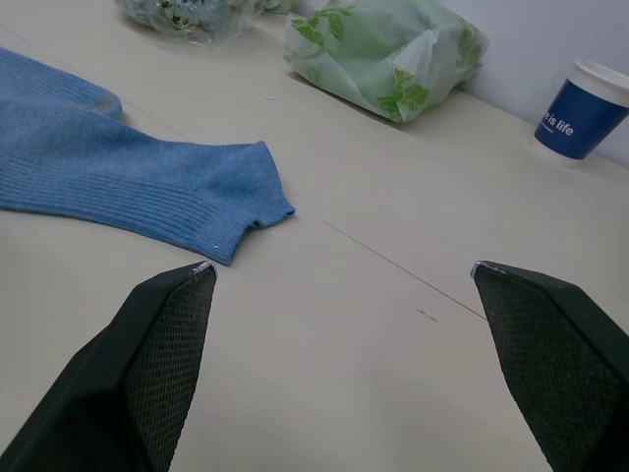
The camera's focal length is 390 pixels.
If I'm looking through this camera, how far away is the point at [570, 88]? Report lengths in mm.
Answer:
404 millimeters
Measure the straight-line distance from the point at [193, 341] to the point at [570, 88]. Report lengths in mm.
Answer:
474 millimeters
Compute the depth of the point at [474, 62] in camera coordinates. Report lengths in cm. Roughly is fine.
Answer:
45 centimeters
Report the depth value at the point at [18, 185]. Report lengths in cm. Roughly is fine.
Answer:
19 centimeters
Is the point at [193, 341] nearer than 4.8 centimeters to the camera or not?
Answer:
no
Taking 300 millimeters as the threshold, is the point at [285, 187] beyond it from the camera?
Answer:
no
